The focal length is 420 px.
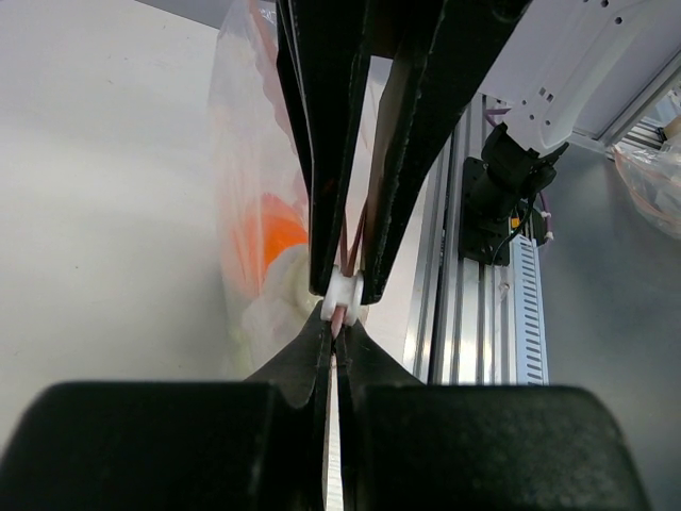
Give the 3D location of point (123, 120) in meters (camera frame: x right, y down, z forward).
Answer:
(-0.291, -0.185, 0.549)

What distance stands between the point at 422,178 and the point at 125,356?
0.379m

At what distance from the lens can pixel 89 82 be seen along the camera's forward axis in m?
0.574

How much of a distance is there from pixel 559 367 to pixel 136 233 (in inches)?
20.04

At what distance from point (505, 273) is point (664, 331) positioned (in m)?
0.231

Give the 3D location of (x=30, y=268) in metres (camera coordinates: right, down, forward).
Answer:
(-0.311, 0.009, 0.410)

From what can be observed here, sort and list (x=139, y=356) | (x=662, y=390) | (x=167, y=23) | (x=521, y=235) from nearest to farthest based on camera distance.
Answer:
(x=139, y=356), (x=662, y=390), (x=521, y=235), (x=167, y=23)

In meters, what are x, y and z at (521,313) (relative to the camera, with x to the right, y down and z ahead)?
(0.225, 0.068, 0.516)

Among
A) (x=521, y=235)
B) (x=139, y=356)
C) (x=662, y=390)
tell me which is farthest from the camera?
(x=521, y=235)

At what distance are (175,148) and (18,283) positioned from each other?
0.241 m

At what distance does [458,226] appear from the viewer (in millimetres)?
575

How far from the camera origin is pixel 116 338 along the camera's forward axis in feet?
1.284

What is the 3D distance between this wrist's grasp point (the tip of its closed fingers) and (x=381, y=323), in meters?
0.325

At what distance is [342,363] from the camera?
0.091 meters

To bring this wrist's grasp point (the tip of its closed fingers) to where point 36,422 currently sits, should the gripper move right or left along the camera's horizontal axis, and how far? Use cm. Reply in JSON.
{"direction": "left", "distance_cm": 2.2}

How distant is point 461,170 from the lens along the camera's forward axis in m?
0.644

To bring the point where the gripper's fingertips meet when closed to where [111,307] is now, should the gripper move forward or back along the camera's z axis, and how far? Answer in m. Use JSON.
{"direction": "forward", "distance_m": 0.257}

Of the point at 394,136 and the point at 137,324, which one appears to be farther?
the point at 137,324

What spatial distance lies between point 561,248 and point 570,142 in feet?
0.932

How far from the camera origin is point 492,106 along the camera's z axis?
0.779 metres

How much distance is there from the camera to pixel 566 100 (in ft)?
1.361

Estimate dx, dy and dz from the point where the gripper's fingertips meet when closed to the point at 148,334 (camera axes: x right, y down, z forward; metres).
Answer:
(-0.186, 0.054, 0.251)

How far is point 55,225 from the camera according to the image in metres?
0.442

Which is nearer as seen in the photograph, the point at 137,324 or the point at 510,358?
the point at 137,324

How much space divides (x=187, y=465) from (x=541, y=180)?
0.543m

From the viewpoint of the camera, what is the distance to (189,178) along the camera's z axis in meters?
0.519

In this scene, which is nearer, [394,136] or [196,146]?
[394,136]
